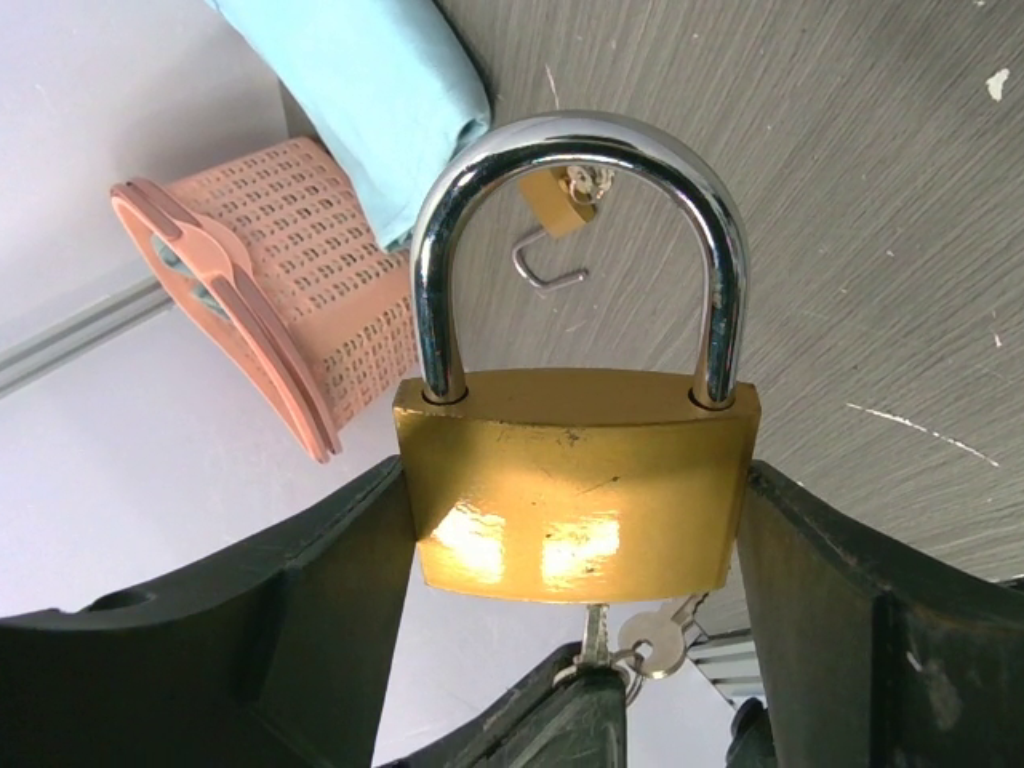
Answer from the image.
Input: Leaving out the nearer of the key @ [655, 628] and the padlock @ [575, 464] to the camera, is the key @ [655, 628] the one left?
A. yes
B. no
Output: A.
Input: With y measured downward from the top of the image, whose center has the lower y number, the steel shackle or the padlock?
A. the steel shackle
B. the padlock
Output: A.
